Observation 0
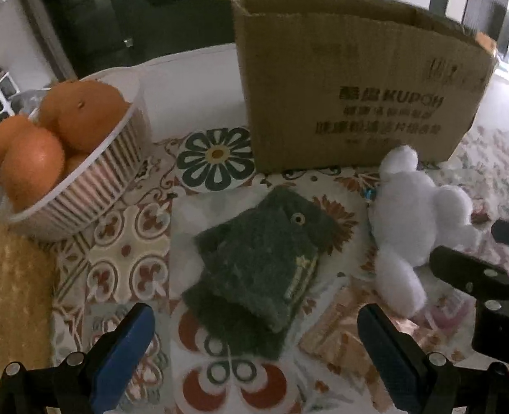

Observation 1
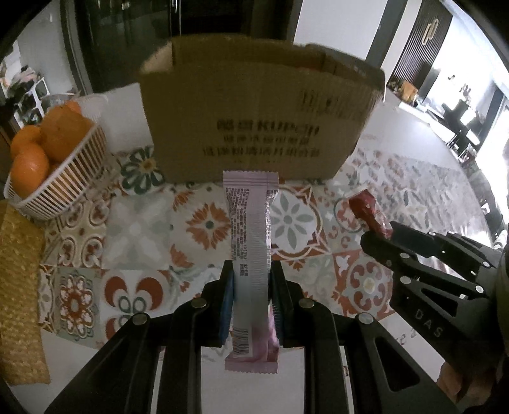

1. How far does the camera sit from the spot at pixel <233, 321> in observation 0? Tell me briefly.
0.170 m from the camera.
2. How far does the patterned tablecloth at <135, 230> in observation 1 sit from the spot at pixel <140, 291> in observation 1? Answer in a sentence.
It's about 0.072 m.
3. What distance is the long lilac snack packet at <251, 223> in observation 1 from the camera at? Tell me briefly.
0.110 m.
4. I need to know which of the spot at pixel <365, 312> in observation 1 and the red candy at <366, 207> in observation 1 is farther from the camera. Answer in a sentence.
The spot at pixel <365, 312> in observation 1 is deeper.
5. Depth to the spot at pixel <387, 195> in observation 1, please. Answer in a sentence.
Its depth is about 0.282 m.
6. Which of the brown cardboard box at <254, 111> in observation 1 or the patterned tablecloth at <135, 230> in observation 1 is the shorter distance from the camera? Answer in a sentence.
The brown cardboard box is in front.
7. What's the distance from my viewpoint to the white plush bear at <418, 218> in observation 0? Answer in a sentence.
I'd estimate 0.157 m.
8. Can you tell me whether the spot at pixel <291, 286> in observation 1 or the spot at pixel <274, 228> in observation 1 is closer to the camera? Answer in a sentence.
The spot at pixel <291, 286> in observation 1 is the nearer one.
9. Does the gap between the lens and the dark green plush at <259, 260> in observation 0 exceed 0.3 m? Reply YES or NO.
NO.
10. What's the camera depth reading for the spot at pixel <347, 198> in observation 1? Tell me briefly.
0.264 m, roughly.
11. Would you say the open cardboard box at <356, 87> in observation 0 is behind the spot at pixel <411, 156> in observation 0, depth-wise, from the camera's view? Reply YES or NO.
NO.
